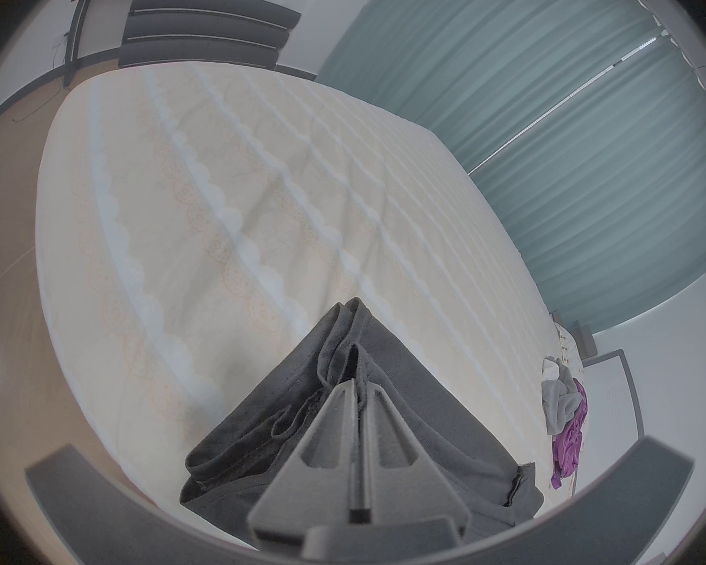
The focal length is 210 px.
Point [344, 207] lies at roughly 224 mm from the camera.
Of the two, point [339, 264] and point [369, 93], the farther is point [369, 93].
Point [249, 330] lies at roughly 123 mm from the camera.
